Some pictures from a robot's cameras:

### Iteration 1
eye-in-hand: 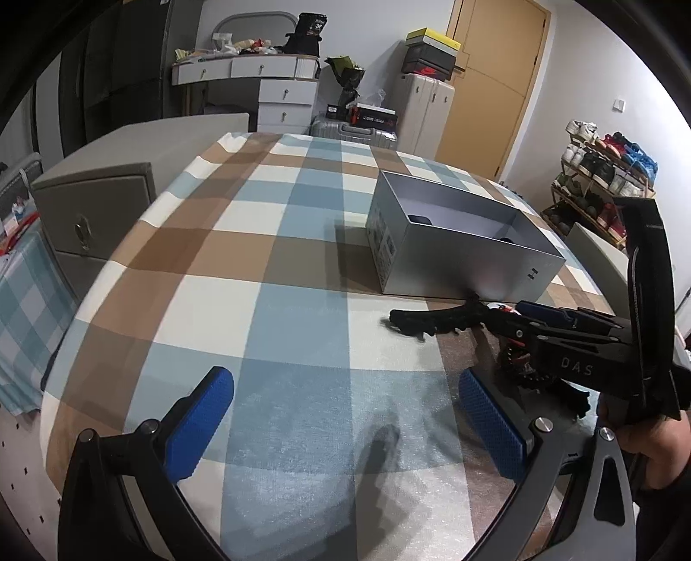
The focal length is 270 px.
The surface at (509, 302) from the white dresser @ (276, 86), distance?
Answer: ~164.3 cm
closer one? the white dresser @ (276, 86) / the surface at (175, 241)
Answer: the surface at (175, 241)
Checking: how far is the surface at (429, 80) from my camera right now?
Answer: ~112.3 cm

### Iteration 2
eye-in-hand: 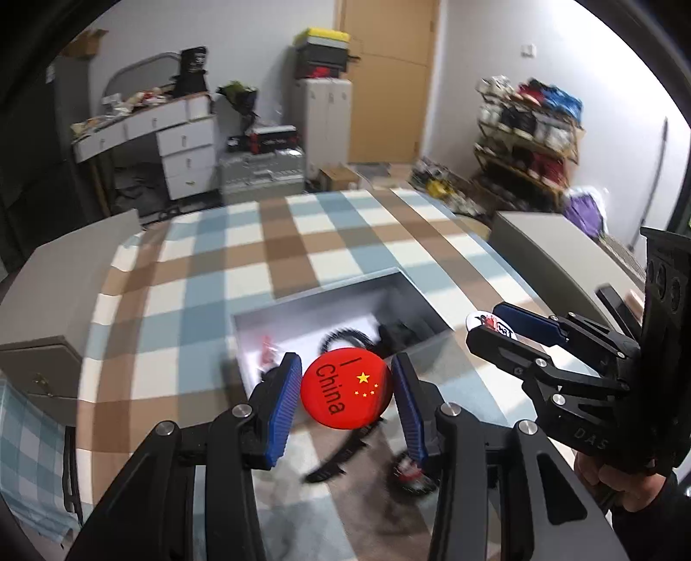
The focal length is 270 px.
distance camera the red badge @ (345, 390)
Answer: ~10.9 cm
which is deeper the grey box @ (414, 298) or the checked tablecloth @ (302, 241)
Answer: the checked tablecloth
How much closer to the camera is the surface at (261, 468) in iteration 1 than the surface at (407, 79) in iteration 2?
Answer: 153.8 cm
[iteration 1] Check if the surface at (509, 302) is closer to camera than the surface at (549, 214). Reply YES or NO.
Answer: YES
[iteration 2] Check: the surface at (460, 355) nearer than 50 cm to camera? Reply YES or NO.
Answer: YES
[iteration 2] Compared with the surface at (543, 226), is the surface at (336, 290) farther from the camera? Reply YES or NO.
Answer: NO
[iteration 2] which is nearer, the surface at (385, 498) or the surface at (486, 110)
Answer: the surface at (385, 498)
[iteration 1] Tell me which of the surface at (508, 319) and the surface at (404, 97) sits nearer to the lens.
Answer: the surface at (508, 319)
